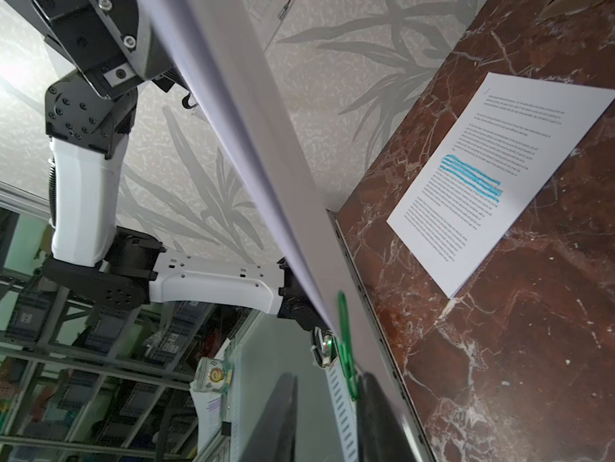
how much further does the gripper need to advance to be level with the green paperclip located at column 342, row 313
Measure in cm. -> Roughly 2.1 cm.
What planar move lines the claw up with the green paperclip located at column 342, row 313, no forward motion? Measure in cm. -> 0.5 cm right and 0.7 cm up, roughly.
